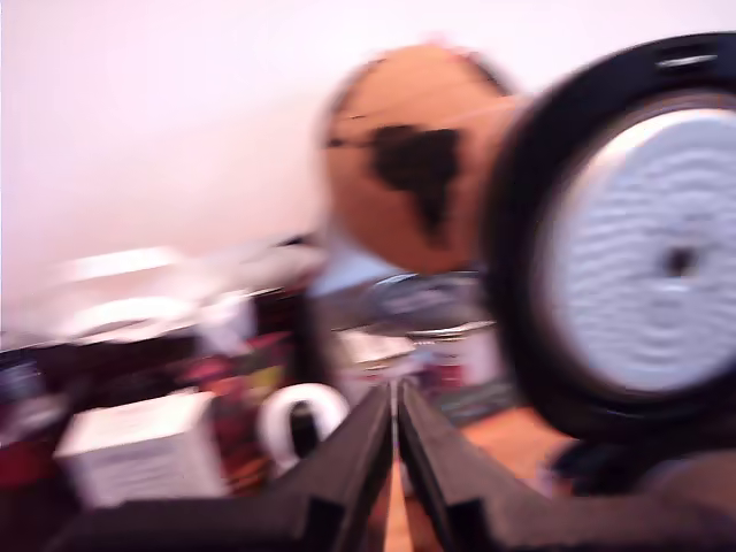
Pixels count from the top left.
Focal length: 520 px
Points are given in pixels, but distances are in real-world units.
How far off is the spot at pixel <382, 405> from the spot at pixel <607, 526>?
0.065 m

Is the spot at pixel <438, 474> further away from the camera than the spot at pixel <382, 405>?
no

How far is the spot at pixel <607, 526> from me, looking through this camera?
0.052 m

Let me know the depth of the spot at pixel <508, 505>.
0.058 m

which one closer to camera, the spot at pixel <327, 510> or the spot at pixel <378, 418>?
the spot at pixel <327, 510>

what depth is the spot at pixel <385, 430> at
0.109 m

In three-dimensional space, how far apart are the spot at pixel <438, 474> and the spot at pixel <385, 430>?
0.025 m

